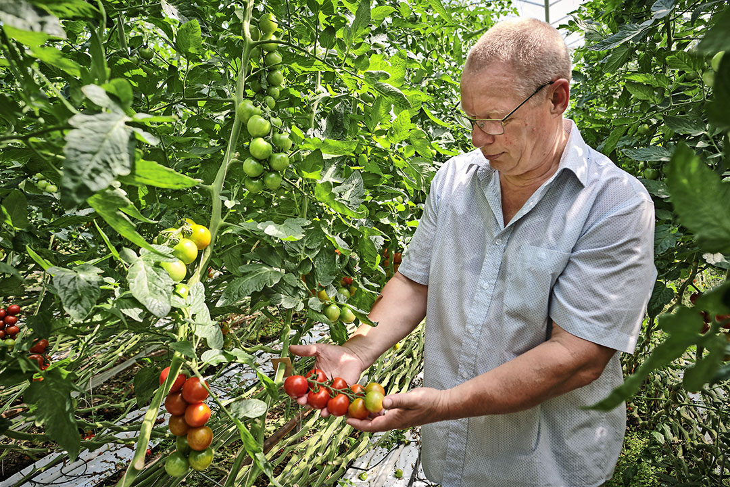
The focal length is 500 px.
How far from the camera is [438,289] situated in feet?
4.50

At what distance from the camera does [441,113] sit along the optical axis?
85.9 inches

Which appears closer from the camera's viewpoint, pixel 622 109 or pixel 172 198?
pixel 172 198

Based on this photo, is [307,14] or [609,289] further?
[307,14]

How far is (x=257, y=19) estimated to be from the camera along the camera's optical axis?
107cm

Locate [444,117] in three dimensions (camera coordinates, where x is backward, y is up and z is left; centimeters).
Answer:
(-214, 53, -34)

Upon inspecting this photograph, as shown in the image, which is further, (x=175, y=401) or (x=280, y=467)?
(x=280, y=467)

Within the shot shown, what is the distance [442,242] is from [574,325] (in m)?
0.42

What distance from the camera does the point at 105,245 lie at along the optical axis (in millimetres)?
1133

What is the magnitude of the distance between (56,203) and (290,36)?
0.70 meters

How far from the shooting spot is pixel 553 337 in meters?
1.11

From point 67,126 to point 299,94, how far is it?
2.68 feet

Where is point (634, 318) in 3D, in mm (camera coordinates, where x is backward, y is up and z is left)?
(-1090, -163, -583)

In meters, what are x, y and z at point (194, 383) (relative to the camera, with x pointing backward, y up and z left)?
(-0.84, -0.23, 0.29)

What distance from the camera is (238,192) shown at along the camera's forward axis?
111 centimetres

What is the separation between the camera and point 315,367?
1261 mm

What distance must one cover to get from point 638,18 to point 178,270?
1.48 m

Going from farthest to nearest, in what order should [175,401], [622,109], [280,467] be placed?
[280,467] → [622,109] → [175,401]

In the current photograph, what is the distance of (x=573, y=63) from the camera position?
12.4 ft

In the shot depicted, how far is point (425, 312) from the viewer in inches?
58.4

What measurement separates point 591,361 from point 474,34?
6.74ft

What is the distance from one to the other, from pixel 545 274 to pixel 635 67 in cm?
176

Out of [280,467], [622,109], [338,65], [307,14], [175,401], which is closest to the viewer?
[175,401]
